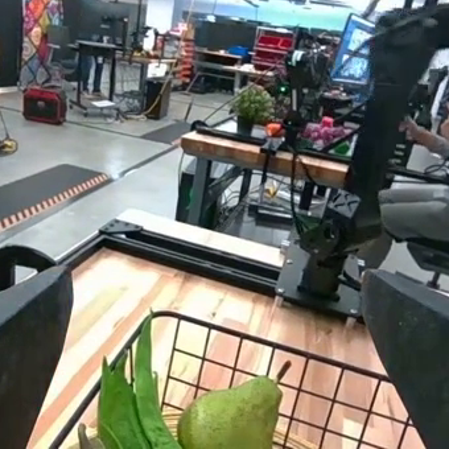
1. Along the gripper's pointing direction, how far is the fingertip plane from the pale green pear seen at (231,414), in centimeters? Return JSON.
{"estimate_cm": 16.4}
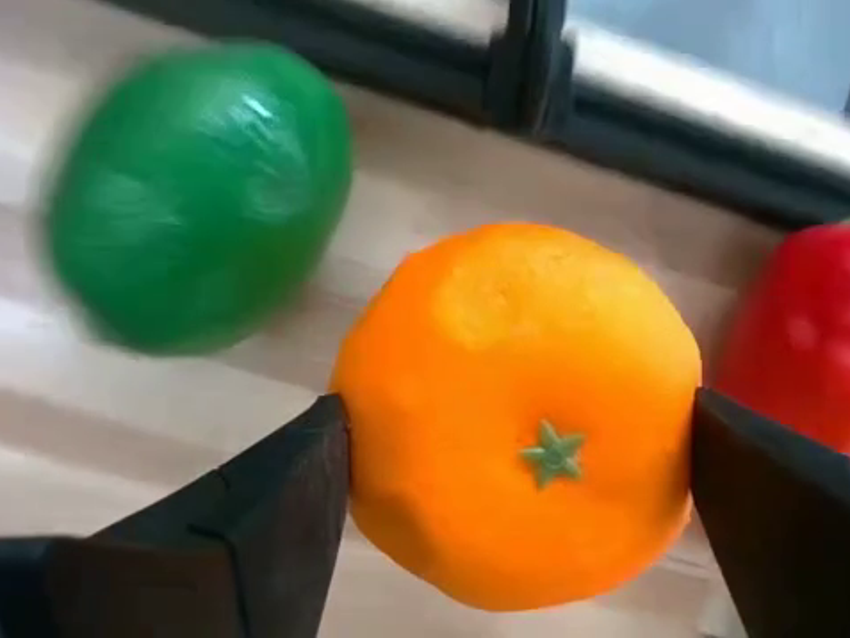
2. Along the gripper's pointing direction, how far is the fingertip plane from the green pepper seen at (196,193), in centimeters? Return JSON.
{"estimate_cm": 3.7}
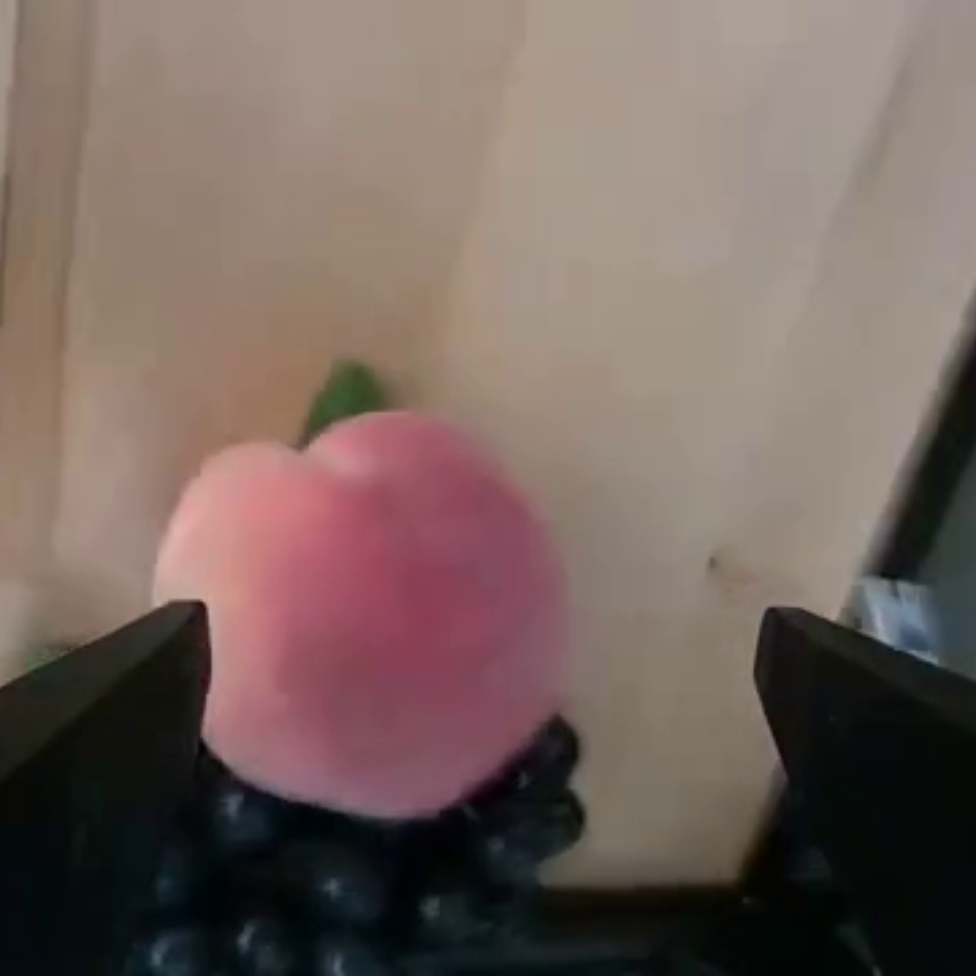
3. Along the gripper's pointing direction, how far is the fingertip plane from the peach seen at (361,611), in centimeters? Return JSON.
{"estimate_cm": 5.1}
